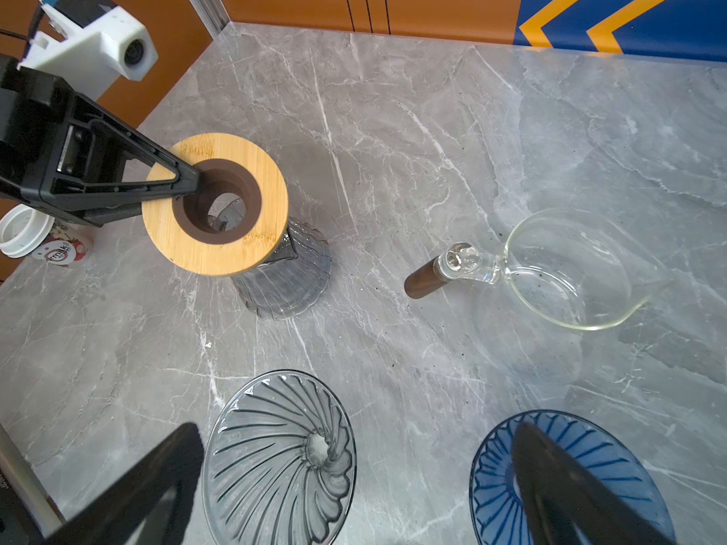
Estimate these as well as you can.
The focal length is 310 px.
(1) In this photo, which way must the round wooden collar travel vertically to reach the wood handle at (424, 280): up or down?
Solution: down
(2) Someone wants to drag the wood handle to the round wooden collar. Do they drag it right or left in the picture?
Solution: left
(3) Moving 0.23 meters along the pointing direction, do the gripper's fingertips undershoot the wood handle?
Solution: no
